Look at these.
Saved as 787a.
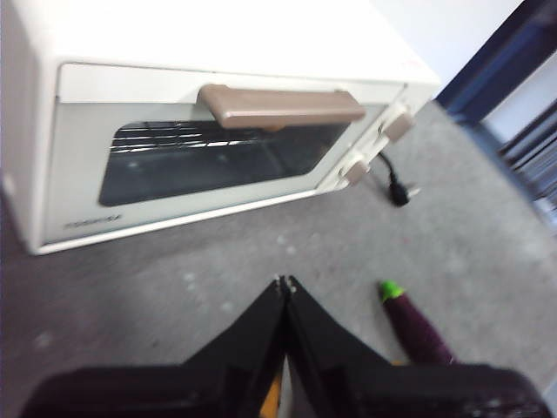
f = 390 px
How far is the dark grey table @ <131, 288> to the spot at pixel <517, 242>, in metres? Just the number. 0.678
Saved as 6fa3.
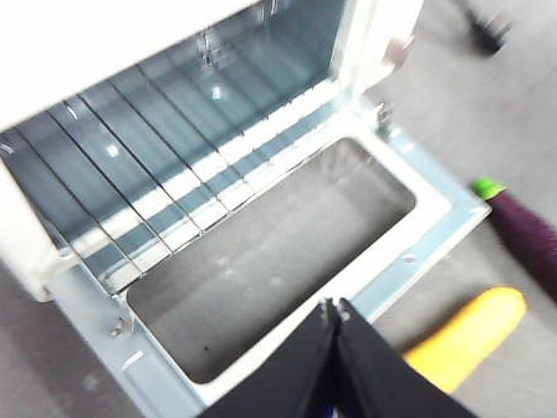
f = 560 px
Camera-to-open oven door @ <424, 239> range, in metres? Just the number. 0.428
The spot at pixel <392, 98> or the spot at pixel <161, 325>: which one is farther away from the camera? spot at pixel <392, 98>
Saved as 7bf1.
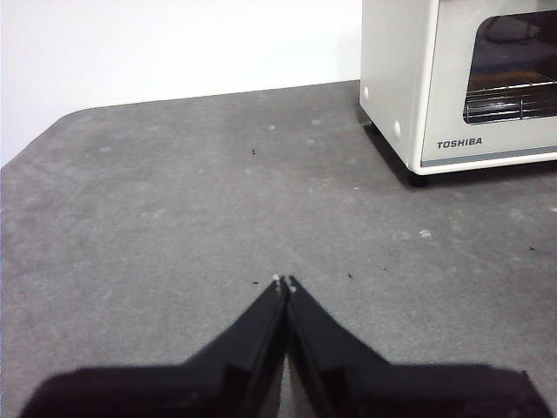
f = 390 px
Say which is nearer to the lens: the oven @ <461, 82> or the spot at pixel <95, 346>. spot at pixel <95, 346>
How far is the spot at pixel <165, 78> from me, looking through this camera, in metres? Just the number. 0.718
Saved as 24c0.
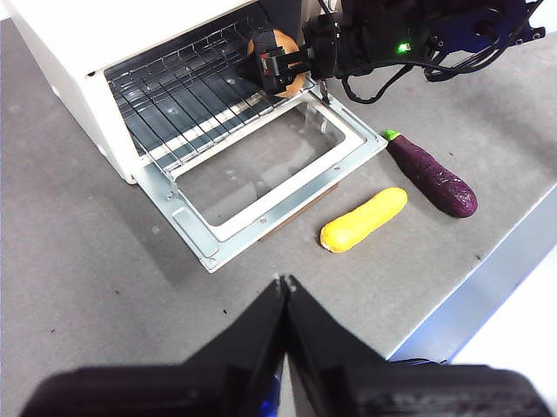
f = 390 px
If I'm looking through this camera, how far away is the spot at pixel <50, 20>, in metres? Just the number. 0.365
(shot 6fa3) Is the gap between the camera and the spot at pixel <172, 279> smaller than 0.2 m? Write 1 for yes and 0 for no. 0
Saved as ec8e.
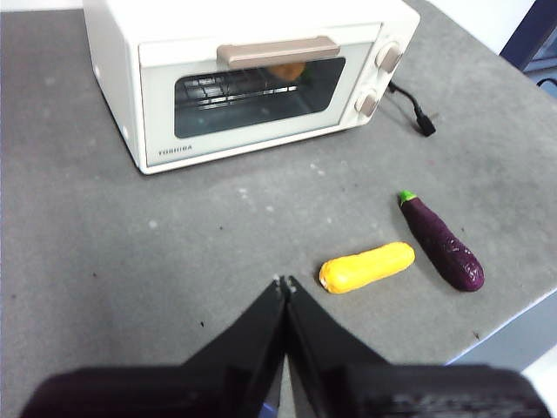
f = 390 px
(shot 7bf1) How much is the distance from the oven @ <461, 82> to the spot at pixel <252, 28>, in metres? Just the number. 0.458
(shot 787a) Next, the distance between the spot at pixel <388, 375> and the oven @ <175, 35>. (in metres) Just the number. 0.223
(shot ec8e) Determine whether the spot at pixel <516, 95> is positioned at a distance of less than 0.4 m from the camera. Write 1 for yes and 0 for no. 0
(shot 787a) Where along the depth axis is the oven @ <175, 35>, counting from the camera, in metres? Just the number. 0.226
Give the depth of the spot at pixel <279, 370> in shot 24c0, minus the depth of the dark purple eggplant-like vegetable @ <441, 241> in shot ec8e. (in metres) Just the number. -0.408
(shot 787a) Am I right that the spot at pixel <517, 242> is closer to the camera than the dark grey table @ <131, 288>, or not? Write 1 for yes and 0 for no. 0
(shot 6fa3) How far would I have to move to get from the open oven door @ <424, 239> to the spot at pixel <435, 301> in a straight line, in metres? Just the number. 0.059
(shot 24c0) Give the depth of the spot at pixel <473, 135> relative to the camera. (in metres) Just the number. 0.604
